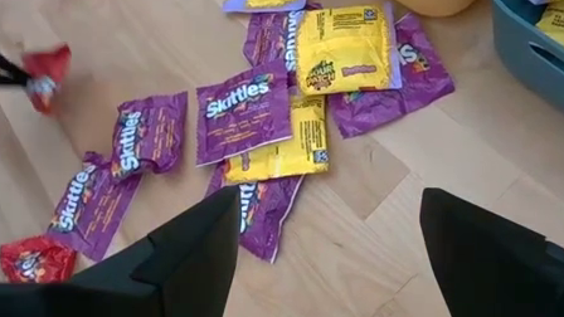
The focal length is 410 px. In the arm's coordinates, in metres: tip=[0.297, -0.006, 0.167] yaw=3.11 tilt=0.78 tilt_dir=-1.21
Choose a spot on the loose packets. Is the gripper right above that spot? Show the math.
Loose packets: pixel (267, 116)
Going straight down, the gripper lands at: (407, 247)
Error right in the picture ≈ -0.093 m
Error up in the picture ≈ 0.096 m
Picture right, in the arm's axes = (cos(yaw), sin(yaw)) = (cos(3.11), sin(3.11)) = (-1.000, 0.032)
Picture up, in the arm's axes = (-sin(yaw), cos(yaw)) = (-0.032, -1.000)
Move = error right * picture right + error up * picture up = -0.093 * (-1.000, 0.032) + 0.096 * (-0.032, -1.000) = (0.090, -0.099) m
Target = tip + move = (0.297, -0.006) + (0.090, -0.099) = (0.387, -0.105) m
Length of the move = sqrt(0.090^2 + (-0.099)^2) = 0.134 m
Lined up (within 0.02 m)? 0.134 >= 0.02, so no
